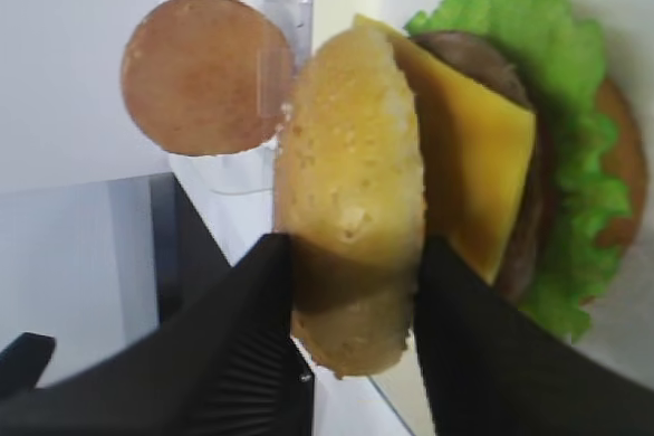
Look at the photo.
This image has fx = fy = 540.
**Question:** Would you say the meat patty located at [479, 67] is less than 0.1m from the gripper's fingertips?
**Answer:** yes

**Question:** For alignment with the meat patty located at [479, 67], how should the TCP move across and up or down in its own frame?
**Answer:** right by 0.030m, then up by 0.038m

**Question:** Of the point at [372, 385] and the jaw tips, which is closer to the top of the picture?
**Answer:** the jaw tips

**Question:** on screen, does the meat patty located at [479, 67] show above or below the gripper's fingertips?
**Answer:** above

